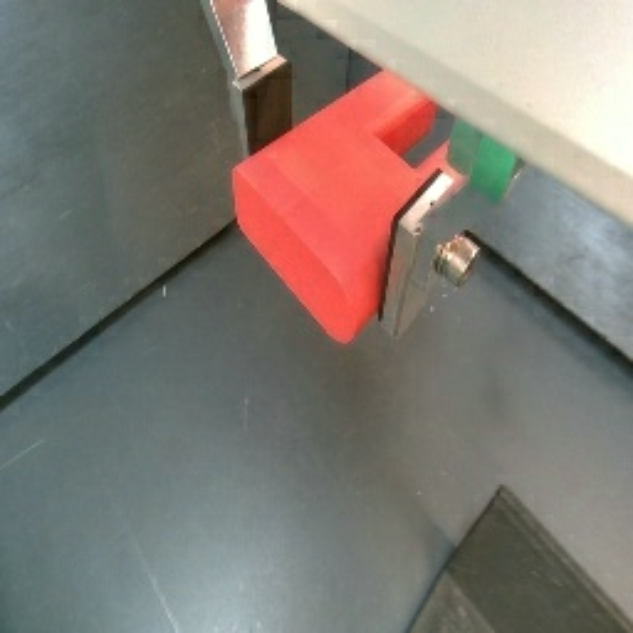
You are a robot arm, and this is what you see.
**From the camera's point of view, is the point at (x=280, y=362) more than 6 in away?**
Yes.

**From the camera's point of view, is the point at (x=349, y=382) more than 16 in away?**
No.

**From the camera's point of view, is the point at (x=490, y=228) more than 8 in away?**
Yes.

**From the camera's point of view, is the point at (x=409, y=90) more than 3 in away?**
Yes.

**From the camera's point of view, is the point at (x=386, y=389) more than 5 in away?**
Yes.

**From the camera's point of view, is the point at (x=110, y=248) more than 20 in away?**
No.

